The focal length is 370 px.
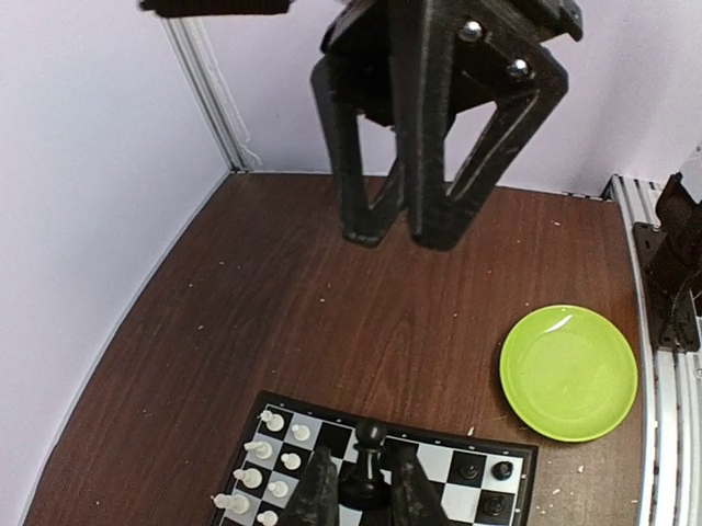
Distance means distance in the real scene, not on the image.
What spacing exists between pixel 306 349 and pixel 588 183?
516 mm

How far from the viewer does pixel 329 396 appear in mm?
373

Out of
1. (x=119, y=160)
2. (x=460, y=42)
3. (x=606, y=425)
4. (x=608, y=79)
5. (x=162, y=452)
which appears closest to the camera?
(x=460, y=42)

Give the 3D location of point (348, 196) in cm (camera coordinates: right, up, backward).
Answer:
(-0.5, 2.8, -13.2)

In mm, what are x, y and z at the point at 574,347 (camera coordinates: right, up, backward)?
(226, -79, -343)

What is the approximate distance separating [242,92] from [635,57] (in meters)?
0.652

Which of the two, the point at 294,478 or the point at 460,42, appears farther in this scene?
the point at 294,478

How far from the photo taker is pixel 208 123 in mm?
654

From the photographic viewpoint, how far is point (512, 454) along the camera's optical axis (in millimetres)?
284

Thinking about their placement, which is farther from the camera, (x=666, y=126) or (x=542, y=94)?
(x=666, y=126)

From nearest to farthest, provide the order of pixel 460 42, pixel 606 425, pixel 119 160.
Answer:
1. pixel 460 42
2. pixel 606 425
3. pixel 119 160

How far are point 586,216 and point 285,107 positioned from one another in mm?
531

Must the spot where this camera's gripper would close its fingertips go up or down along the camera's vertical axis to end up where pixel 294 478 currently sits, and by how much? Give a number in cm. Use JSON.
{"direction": "down", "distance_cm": 13.9}

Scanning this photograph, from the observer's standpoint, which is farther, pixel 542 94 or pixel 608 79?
pixel 608 79

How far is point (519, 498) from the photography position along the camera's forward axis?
25.9cm

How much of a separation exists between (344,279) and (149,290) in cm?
32.4

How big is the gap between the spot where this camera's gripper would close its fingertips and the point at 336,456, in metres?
0.253

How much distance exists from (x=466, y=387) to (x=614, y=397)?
156 mm

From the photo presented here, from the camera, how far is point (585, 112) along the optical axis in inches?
17.34

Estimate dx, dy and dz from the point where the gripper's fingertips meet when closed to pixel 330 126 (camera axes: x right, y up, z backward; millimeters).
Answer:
(-13, 109, -41)

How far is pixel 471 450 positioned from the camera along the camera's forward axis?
0.968 feet

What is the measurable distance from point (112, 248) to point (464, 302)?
52.7cm

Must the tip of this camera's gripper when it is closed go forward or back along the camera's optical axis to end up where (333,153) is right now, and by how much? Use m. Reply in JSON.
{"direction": "forward", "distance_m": 0.041}

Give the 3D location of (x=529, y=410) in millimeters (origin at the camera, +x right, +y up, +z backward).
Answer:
(159, -129, -309)

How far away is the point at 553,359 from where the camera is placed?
0.342 metres

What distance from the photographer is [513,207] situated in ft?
1.620

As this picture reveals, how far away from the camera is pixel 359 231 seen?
13.4 cm
